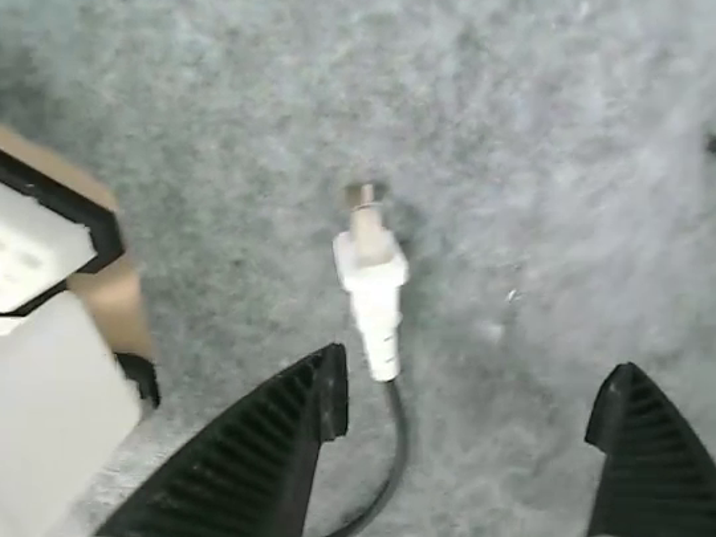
(1) Work out how far the white two-prong plug near [371, 284] is from the camera's viewpoint. Answer in millimeters.
Solution: 151
(2) What's the distance to point [507, 220] from the camera position? Answer in millimeters.
Solution: 142
(3) Please tell me the depth of point [381, 326] as seen from the camera. Answer in millimeters.
Solution: 158
(4) Depth reading at point [646, 527]? Answer in millimeters.
Solution: 79
(5) What's the range from the camera to point [568, 532]? Answer in millimeters.
Solution: 188
(6) I'd like to know how much farther point [27, 5] is than point [659, 97] from where the camera is. Answer in millimeters.
Solution: 27
